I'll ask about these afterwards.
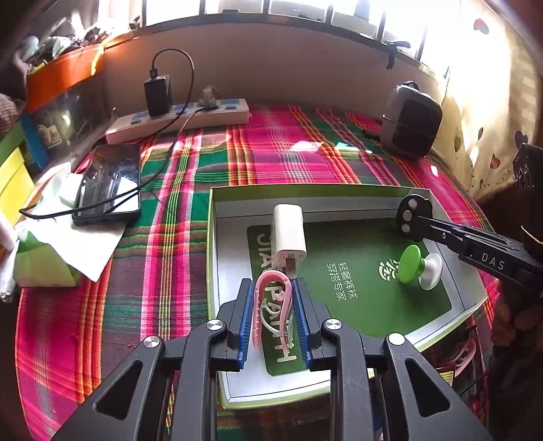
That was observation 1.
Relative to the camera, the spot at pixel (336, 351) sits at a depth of 6.5cm.
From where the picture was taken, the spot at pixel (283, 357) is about 11.5cm away.
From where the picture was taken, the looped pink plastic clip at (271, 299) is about 13.9cm away.
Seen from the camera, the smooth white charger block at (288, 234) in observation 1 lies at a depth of 13.4cm.
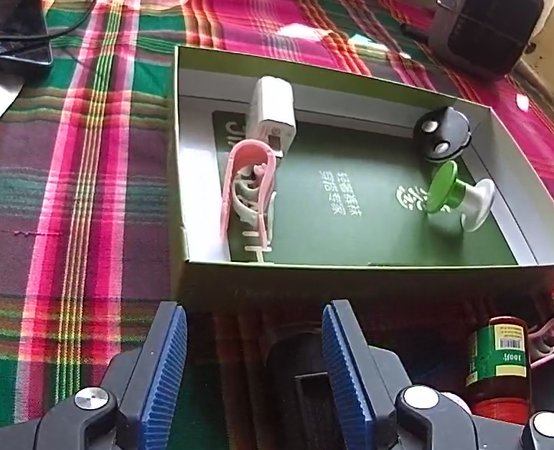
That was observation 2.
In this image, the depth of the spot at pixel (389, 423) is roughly 7.6cm.
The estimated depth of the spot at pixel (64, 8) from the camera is 29.5cm.
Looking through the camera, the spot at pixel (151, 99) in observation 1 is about 25.0cm away.
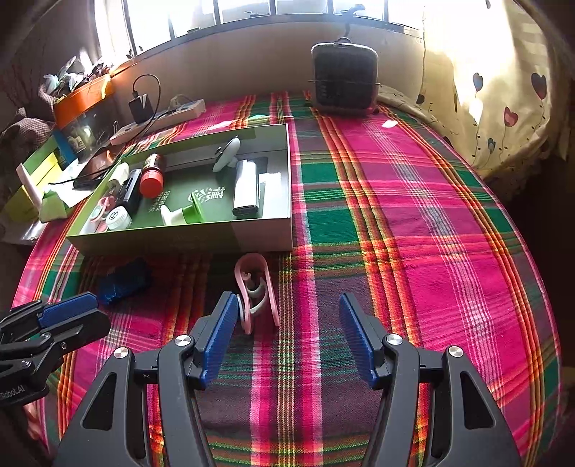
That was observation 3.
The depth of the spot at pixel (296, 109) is 35.8cm.
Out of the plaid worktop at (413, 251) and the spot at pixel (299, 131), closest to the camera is the plaid worktop at (413, 251).
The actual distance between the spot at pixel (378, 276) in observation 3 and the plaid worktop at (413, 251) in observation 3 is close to 4.0cm.
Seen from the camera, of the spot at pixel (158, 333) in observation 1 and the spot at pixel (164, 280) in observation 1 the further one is the spot at pixel (164, 280) in observation 1.
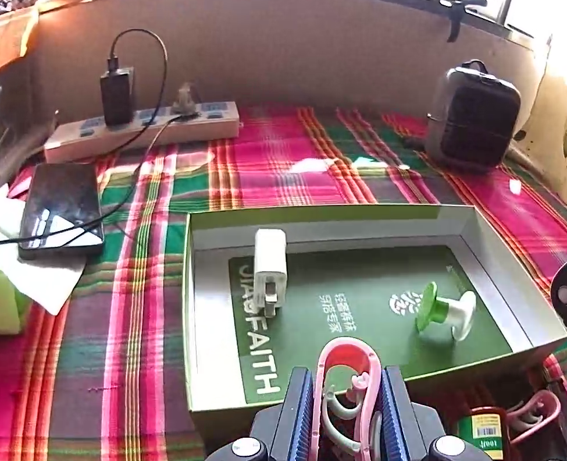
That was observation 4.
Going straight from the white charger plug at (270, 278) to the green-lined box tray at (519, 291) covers 19.0cm.
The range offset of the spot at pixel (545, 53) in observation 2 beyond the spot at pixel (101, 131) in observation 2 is 39.7cm.
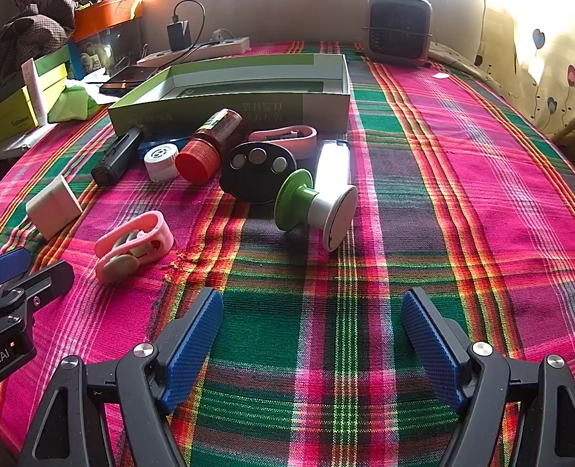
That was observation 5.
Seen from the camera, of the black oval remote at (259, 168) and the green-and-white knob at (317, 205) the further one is the black oval remote.
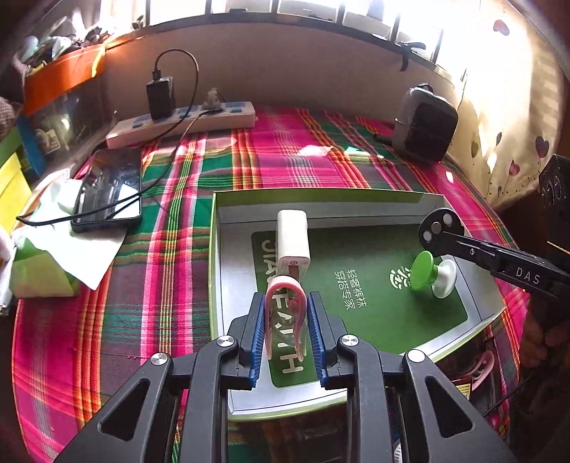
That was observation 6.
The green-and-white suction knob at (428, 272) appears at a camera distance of 14.2cm.
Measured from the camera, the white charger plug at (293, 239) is 13.6cm away.
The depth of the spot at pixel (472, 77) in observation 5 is 39.1cm.
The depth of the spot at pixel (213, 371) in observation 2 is 16.0cm.
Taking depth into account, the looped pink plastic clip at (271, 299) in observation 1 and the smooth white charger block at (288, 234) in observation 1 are 4.7cm apart.
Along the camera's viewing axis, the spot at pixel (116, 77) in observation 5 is 38.1cm out.
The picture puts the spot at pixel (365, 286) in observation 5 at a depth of 12.6cm.
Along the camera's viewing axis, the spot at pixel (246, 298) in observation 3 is 13.4cm out.
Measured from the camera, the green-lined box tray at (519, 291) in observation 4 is 23.1cm away.
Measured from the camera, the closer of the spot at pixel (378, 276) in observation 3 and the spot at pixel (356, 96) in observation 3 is the spot at pixel (378, 276) in observation 3.
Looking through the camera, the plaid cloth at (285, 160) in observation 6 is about 25.3cm away.
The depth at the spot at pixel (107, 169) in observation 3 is 28.4cm.
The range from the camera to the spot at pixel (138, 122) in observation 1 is 26.0cm.
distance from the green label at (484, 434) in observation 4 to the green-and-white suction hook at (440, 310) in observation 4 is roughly 9.1cm
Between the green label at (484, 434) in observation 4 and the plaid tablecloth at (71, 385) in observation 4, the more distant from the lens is the plaid tablecloth.
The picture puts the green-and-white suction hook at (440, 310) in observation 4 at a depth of 21.1cm.
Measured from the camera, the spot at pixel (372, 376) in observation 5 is 9.8cm away.
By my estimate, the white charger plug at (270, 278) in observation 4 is 21.3cm from the camera.
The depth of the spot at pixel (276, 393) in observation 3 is 10.4cm.
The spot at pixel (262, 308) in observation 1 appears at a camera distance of 11.9cm.
